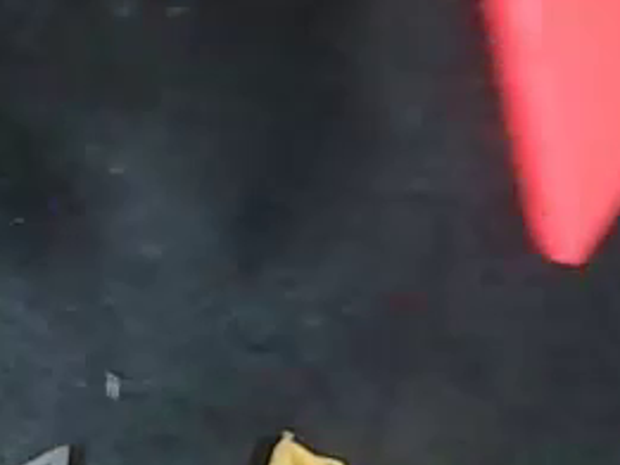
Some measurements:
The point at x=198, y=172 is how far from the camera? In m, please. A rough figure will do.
Roughly 0.14 m.
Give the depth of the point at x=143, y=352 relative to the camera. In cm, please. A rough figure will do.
15 cm, roughly.
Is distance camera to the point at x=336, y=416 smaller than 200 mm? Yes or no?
yes
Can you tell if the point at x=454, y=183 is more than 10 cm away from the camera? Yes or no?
yes
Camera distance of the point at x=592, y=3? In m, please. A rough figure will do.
Close to 0.14 m.
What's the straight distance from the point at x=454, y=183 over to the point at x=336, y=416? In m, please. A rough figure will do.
approx 0.04 m
